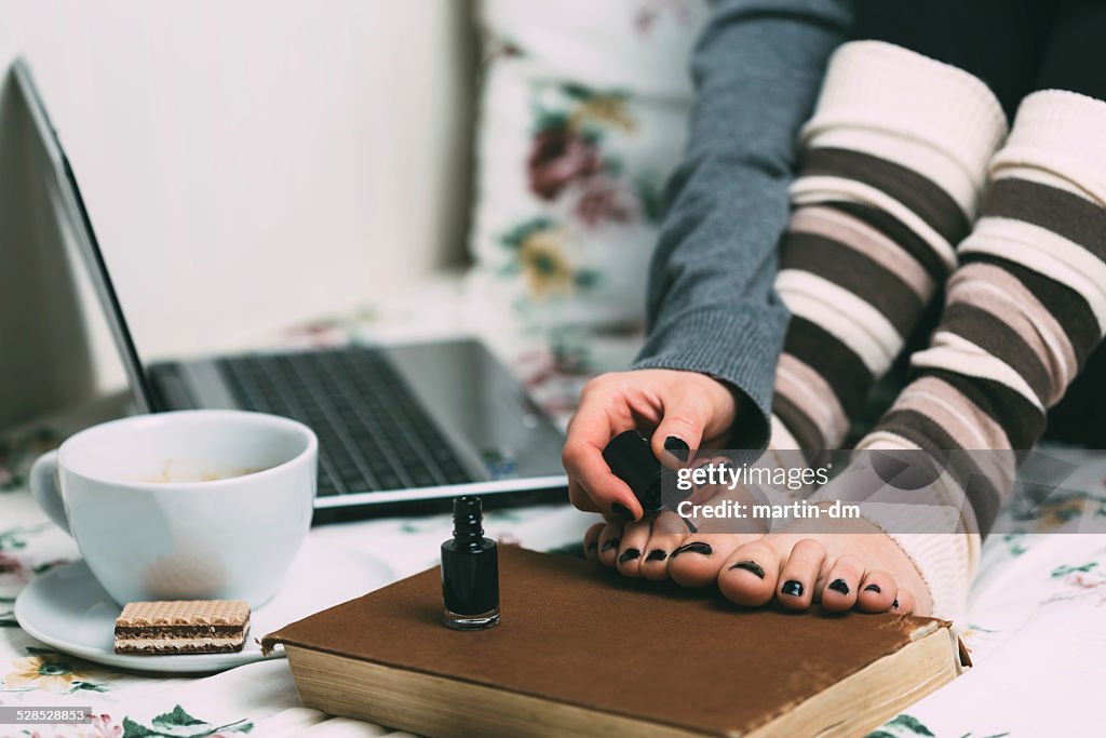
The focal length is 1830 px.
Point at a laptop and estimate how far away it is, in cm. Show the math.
Location: (344, 392)
Endpoints: (35, 175), (561, 490)
Span in pixels = √((561 - 35)² + (490 - 175)²) = 613 px
Real span ≈ 35.7 cm
Distance from the camera = focal length × real span / span in pixels = 1830 × 35.7 / 613 = 106.6 cm
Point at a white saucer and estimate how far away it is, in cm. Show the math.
Location: (95, 614)
Endpoints: (22, 628), (390, 578)
Span in pixels = √((390 - 22)² + (628 - 578)²) = 371 px
Real span ≈ 17.2 cm
Distance from the camera = focal length × real span / span in pixels = 1830 × 17.2 / 371 = 84.8 cm
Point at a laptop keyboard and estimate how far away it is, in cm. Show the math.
Location: (350, 416)
Endpoints: (224, 359), (471, 480)
Span in pixels = √((471 - 224)² + (480 - 359)²) = 275 px
Real span ≈ 16.3 cm
Distance from the camera = focal length × real span / span in pixels = 1830 × 16.3 / 275 = 108.5 cm
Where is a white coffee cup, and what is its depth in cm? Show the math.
Location: (184, 501)
Endpoints: (36, 499), (312, 504)
Span in pixels = √((312 - 36)² + (504 - 499)²) = 276 px
Real span ≈ 12.4 cm
Distance from the camera = focal length × real span / span in pixels = 1830 × 12.4 / 276 = 82.2 cm
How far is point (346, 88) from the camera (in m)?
1.409
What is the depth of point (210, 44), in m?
1.256
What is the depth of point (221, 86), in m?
1.278
